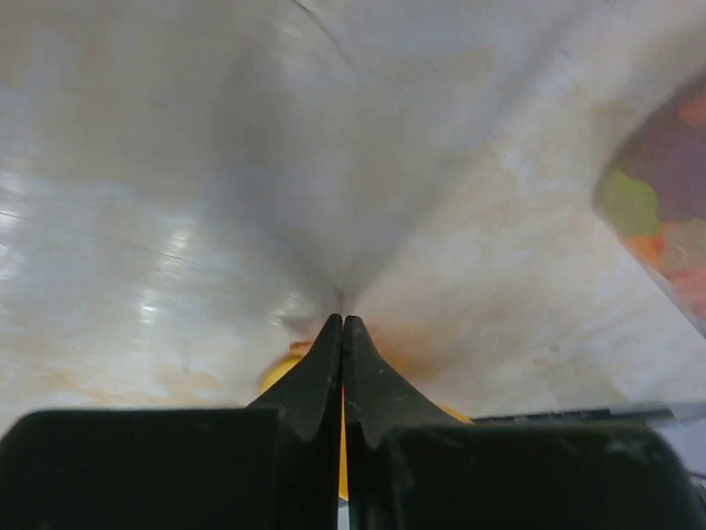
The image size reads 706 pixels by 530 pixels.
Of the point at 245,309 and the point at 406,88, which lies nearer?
the point at 406,88

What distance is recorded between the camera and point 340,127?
0.098 metres

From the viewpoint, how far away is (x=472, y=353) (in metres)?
0.218

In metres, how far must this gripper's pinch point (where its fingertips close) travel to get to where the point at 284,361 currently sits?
0.032

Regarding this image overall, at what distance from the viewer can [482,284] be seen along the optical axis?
171 millimetres

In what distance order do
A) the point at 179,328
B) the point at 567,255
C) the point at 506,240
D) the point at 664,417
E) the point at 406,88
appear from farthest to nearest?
the point at 664,417 → the point at 567,255 → the point at 506,240 → the point at 179,328 → the point at 406,88

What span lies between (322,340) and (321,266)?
22 millimetres

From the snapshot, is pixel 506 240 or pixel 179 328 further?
pixel 506 240

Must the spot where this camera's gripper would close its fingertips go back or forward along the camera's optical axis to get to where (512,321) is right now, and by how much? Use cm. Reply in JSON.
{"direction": "forward", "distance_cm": 5.7}

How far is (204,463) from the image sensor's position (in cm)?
3.1

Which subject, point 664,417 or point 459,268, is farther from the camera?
point 664,417

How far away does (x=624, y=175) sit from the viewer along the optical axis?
0.448 feet

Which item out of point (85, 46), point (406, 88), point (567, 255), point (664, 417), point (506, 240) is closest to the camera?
point (85, 46)

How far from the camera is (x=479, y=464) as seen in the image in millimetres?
31

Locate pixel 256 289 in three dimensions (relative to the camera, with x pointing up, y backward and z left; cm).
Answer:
(-0.7, -13.0, 2.6)

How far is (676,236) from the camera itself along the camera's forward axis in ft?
0.415

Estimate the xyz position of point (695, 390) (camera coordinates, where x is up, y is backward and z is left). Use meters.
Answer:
(-0.133, -0.509, -0.365)

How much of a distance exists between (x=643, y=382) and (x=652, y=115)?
1.122 ft

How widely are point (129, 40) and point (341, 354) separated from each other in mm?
75

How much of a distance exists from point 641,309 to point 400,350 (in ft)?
0.475

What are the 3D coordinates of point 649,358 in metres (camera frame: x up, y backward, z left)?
(-0.065, -0.335, -0.208)

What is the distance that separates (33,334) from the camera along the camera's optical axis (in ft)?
0.377

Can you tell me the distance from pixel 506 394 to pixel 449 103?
23.0 cm

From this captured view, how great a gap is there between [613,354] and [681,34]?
23.5 cm

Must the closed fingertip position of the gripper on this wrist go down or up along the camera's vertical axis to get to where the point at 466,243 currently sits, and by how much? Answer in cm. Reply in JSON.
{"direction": "up", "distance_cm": 2.6}

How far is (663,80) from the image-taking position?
0.390 ft

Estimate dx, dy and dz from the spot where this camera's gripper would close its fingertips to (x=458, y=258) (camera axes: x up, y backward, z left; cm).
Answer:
(2.1, -0.3, -3.6)
